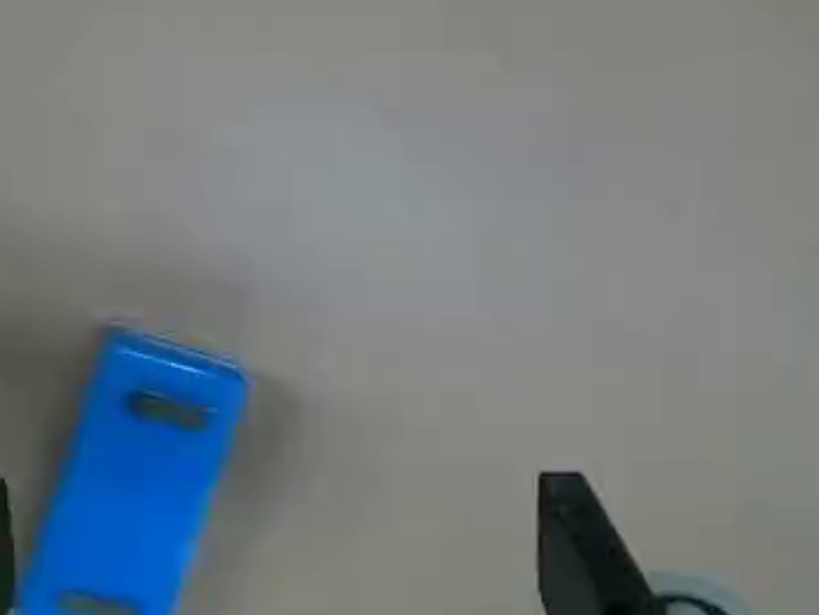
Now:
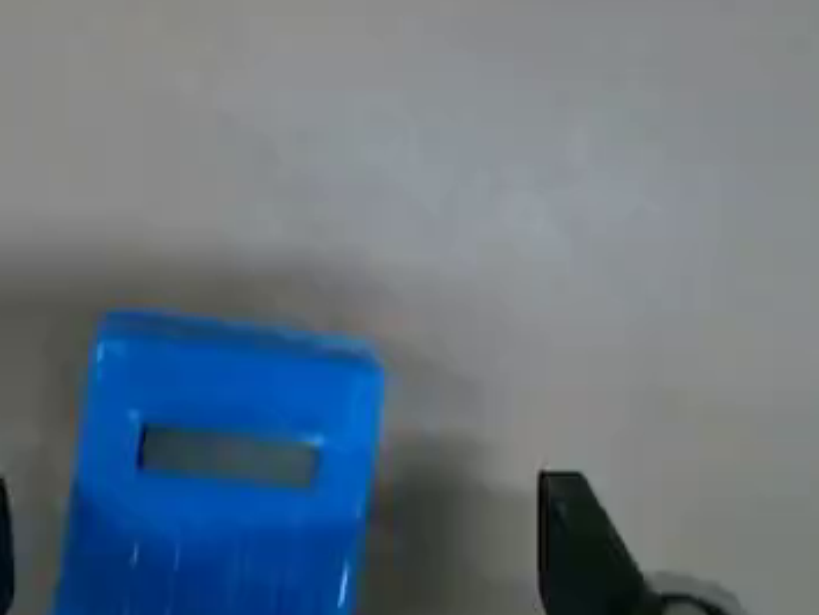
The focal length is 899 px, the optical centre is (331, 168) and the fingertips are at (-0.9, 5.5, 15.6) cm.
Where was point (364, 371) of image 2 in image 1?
[236, 379]
